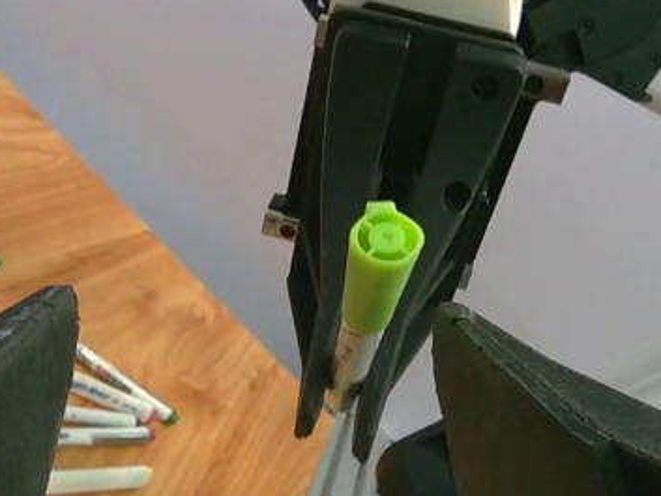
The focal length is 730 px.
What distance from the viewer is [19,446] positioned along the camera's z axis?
0.11 meters

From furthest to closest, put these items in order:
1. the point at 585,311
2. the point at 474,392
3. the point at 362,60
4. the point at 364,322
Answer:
the point at 585,311, the point at 362,60, the point at 364,322, the point at 474,392

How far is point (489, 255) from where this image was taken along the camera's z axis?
73.2 cm

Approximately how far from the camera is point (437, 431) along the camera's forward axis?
47.0 centimetres

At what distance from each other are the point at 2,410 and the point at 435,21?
17.3 cm

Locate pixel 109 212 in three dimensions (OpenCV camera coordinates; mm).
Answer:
(-210, -34, 676)

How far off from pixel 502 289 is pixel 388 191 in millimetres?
529

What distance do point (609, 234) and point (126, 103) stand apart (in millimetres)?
498

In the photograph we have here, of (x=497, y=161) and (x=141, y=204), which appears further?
(x=141, y=204)

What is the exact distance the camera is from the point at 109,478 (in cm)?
41.1

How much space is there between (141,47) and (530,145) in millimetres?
402

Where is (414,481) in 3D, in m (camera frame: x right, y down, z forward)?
(0.049, 0.138, 0.442)

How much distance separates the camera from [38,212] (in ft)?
1.89

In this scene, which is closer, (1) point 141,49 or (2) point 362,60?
(2) point 362,60

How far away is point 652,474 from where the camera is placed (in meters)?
0.07

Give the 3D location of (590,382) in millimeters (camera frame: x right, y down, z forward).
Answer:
(36, 19, 106)

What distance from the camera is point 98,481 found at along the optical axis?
40.4 centimetres

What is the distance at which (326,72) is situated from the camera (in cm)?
22.9

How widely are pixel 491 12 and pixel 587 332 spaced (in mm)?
566

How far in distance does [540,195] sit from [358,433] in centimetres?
54.6

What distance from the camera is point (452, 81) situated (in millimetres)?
216

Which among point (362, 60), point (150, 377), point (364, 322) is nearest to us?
point (364, 322)

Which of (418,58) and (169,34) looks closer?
(418,58)
